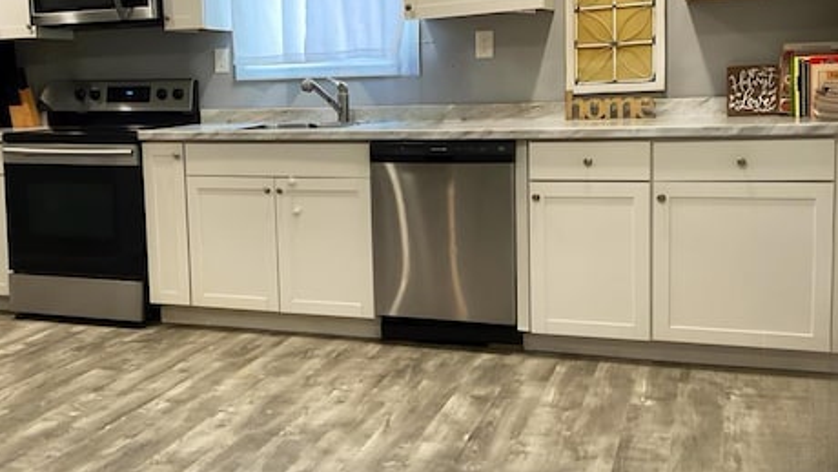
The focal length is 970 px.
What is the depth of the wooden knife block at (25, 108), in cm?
513.3
